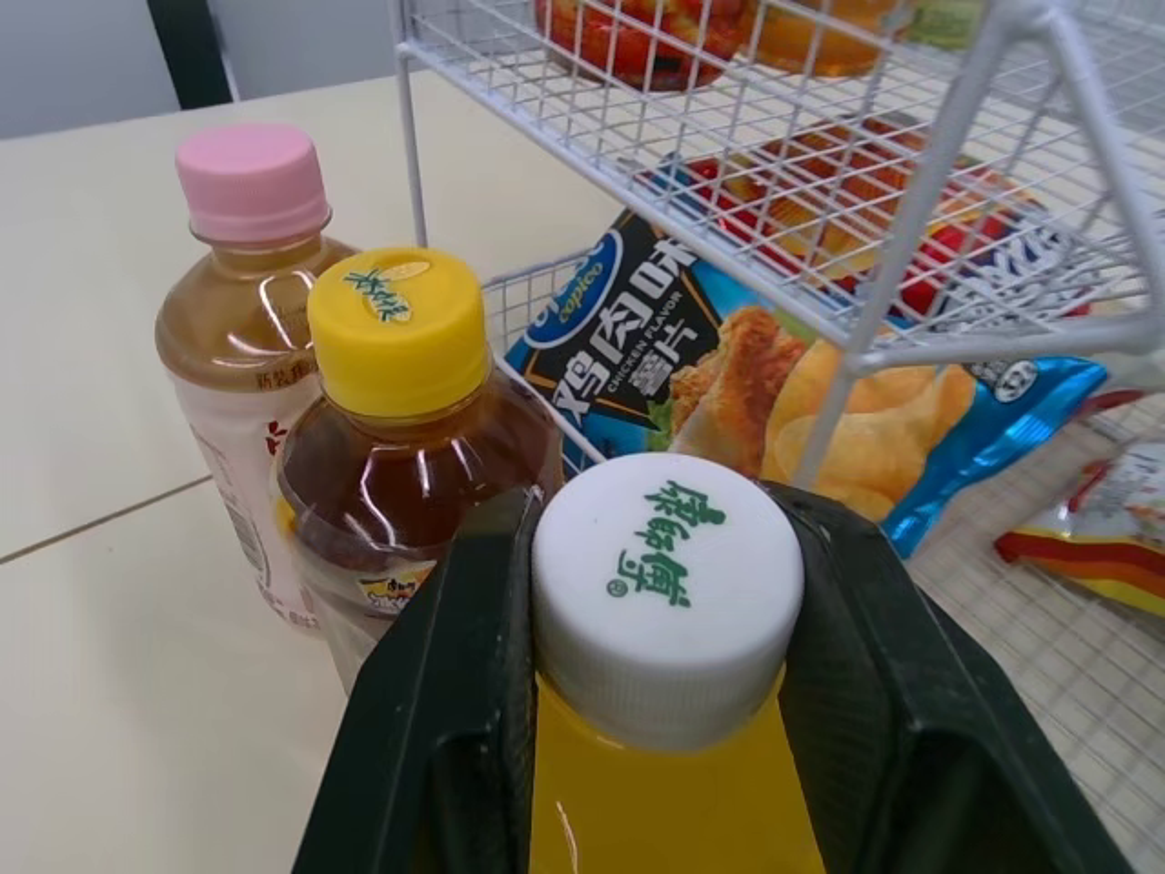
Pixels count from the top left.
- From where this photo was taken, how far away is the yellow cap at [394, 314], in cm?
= 11.7
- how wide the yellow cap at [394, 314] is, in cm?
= 2.8
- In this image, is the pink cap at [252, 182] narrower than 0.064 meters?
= yes
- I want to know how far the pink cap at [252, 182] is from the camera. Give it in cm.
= 15.1
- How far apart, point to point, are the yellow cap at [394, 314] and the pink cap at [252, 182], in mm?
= 62
